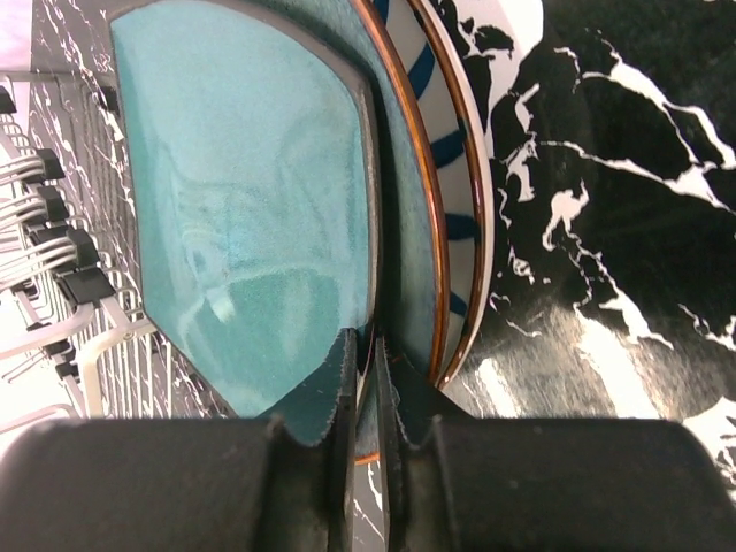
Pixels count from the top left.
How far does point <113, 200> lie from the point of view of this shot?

Maybe 0.440 m.

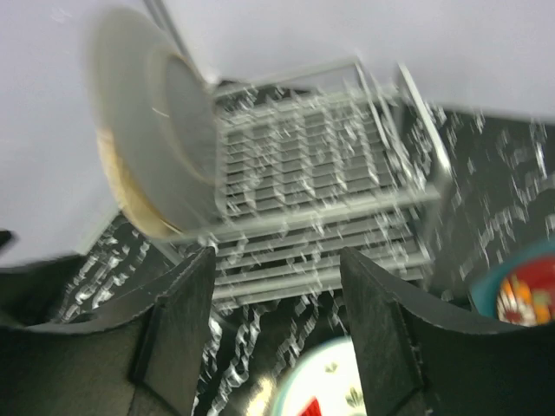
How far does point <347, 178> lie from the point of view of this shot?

Maybe 0.597 m.

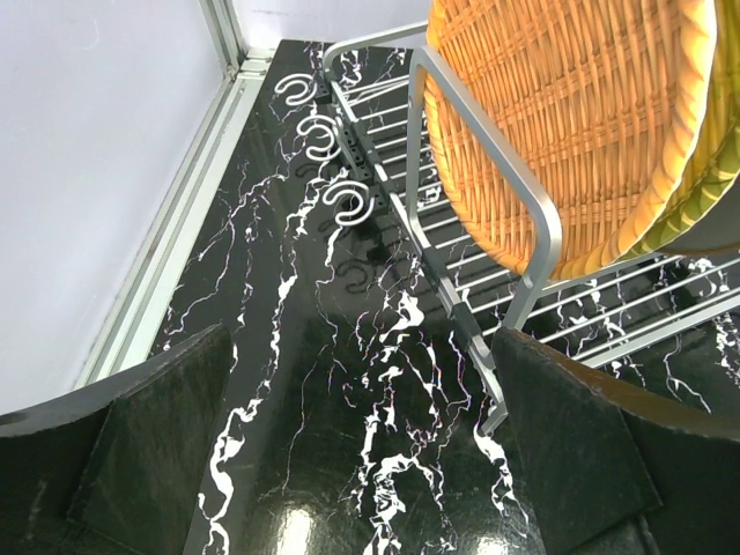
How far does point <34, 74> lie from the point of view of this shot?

Maybe 0.363 m.

